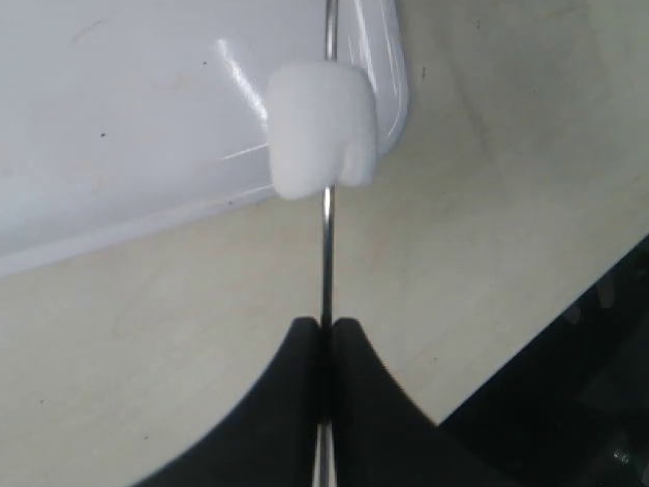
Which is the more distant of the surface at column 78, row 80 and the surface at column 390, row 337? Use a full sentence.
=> Of the surface at column 78, row 80 and the surface at column 390, row 337, the one with the larger depth is the surface at column 390, row 337.
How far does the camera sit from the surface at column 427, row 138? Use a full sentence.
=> The estimated depth of the surface at column 427, row 138 from the camera is 24.1 centimetres.
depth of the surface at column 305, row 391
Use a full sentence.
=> The distance between the lens and the surface at column 305, row 391 is 8.5 centimetres.
